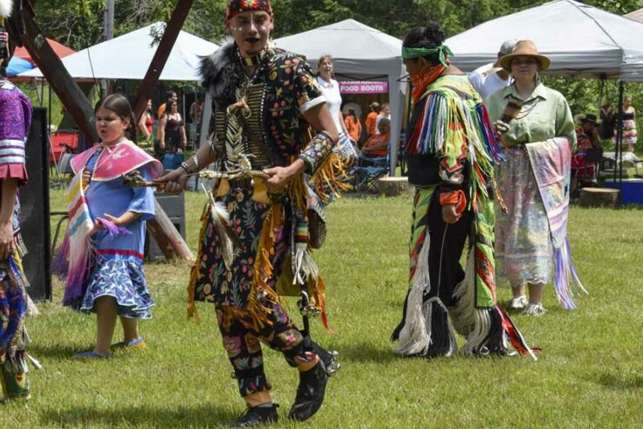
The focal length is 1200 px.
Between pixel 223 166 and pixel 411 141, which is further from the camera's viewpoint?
pixel 411 141

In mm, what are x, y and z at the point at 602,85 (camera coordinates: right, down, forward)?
(5903, -2702, 25328)

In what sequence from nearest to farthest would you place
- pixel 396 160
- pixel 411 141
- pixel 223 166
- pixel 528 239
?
pixel 223 166
pixel 411 141
pixel 528 239
pixel 396 160

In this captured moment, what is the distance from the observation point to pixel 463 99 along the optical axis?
662 cm

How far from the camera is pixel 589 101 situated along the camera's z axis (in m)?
33.8

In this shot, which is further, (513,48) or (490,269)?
(513,48)

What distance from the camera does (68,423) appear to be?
17.5 feet

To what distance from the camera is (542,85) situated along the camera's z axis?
840 centimetres

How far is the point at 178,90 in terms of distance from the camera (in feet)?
119

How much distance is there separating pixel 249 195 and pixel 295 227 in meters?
0.24

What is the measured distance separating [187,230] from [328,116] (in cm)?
866

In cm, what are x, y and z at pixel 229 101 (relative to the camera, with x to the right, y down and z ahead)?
(-40, -49, 514)

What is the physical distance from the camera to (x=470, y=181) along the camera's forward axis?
672 cm

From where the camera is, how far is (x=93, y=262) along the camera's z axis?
712 cm

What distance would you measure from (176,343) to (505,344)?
1.97 metres

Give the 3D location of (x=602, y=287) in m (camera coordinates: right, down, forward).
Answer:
(2.21, 0.58, 9.51)

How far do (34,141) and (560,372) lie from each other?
425cm

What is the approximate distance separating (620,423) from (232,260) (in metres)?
1.86

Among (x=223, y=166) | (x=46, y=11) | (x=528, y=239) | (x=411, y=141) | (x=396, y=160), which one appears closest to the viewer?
(x=223, y=166)

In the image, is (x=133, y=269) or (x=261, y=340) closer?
(x=261, y=340)

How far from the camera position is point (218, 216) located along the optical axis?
498 centimetres

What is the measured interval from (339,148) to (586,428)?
1617mm

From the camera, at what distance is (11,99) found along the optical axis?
5.30 m
